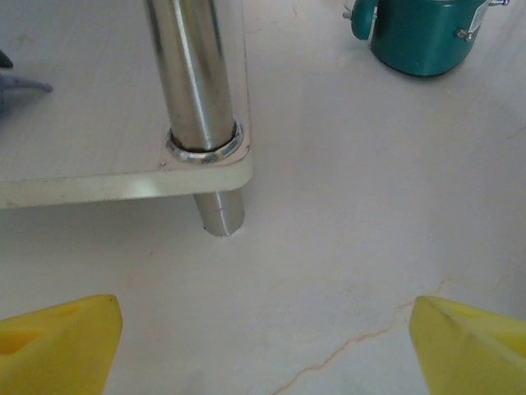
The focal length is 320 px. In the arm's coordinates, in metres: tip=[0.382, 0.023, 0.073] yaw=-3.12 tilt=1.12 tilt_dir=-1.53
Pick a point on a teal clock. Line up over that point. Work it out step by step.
Teal clock: at (421, 37)
Going straight down, the gripper lands at: (268, 356)
Error right in the image ≈ 0.110 m
Error up in the image ≈ 0.202 m
Image right, in the arm's axes = (cos(yaw), sin(yaw)) = (cos(-3.12), sin(-3.12)) = (-1.000, -0.022)
Image up, in the arm's axes = (-sin(yaw), cos(yaw)) = (0.022, -1.000)
Move = error right * image right + error up * image up = 0.110 * (-1.000, -0.022) + 0.202 * (0.022, -1.000) = (-0.106, -0.204) m
Target = tip + move = (0.382, 0.023) + (-0.106, -0.204) = (0.276, -0.181) m
Distance to move = sqrt((-0.106)^2 + (-0.204)^2) = 0.230 m
Lined up to begin with (within 0.02 m)? 0.230 >= 0.02, so no
